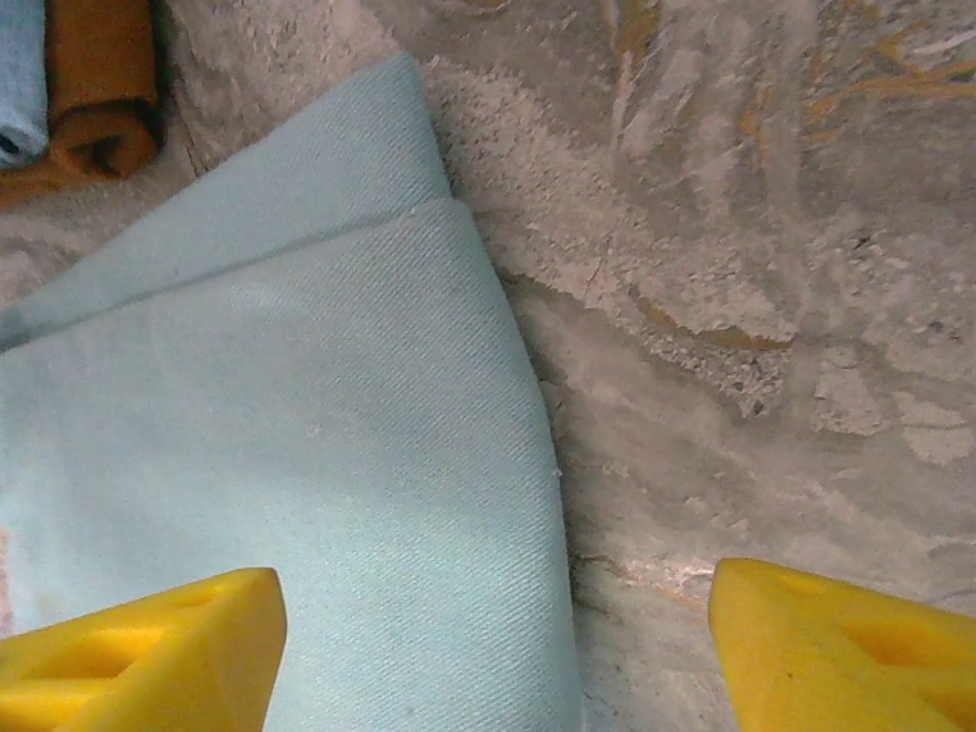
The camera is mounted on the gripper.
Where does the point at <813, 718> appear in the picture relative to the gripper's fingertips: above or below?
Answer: Below.
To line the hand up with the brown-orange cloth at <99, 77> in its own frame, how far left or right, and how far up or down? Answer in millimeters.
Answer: Left: 142 mm, then up: 76 mm.
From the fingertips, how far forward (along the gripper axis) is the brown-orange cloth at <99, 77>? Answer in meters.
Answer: Roughly 0.169 m.
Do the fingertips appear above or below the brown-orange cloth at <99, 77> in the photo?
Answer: Below.
